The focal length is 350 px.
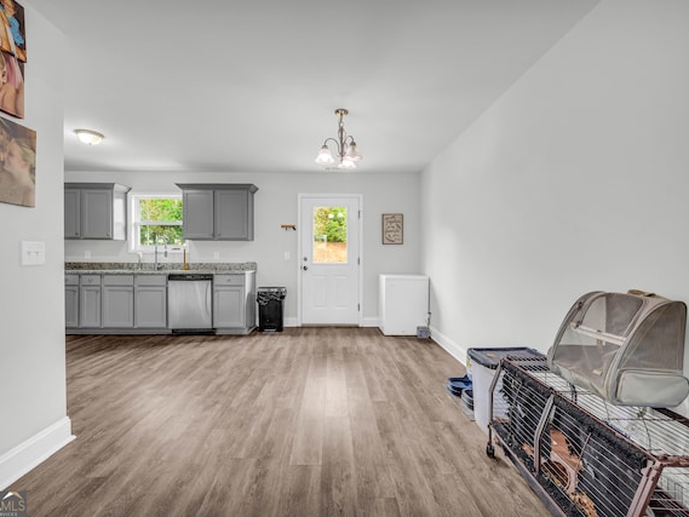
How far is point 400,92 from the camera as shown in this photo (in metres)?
2.82

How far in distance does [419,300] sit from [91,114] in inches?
167

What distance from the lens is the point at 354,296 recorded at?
18.1 ft

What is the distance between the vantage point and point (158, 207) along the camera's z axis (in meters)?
5.40

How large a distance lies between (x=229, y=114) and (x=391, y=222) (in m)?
3.03

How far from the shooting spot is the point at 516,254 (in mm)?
2660

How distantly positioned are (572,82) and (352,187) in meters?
3.67

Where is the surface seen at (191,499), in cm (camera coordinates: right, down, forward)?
(-69, 109, 156)

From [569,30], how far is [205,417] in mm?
3305

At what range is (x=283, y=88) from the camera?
275 cm

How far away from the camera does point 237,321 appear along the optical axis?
189 inches

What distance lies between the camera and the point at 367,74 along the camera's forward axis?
8.30 feet

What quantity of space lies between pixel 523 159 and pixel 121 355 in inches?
173

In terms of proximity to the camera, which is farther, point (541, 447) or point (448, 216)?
point (448, 216)

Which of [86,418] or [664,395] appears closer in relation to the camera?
[664,395]

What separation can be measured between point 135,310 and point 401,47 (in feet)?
15.2

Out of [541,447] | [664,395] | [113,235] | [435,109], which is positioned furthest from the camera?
[113,235]

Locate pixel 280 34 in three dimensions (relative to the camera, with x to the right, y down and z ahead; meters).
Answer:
(-0.39, -1.34, 2.08)

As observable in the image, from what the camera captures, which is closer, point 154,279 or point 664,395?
point 664,395

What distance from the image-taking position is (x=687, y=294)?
1384mm

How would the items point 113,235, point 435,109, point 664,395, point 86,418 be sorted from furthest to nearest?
1. point 113,235
2. point 435,109
3. point 86,418
4. point 664,395

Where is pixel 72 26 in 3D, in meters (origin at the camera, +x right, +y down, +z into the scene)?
(-1.58, -1.35, 1.98)

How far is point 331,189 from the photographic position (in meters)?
5.50
